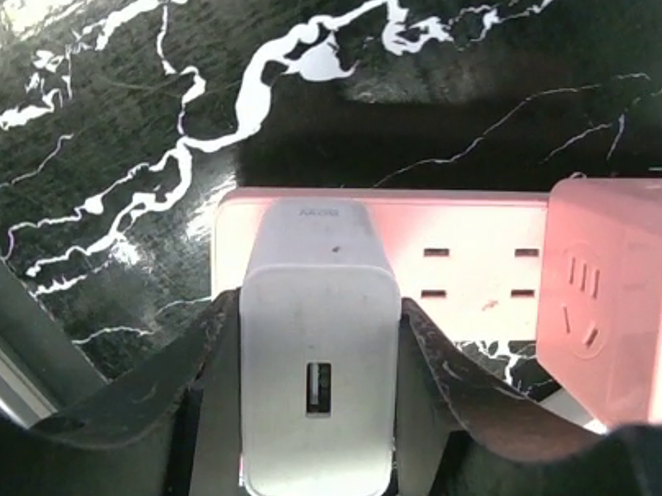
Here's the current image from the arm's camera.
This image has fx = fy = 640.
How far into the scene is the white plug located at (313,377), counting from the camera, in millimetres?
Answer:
131 mm
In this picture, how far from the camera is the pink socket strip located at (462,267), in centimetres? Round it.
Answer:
20 cm
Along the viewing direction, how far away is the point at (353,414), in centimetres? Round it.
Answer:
13 cm
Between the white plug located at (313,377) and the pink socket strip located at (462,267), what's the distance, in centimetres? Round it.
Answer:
8 cm
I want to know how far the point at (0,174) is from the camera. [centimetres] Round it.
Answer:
23 cm
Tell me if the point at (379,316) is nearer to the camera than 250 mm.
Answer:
Yep
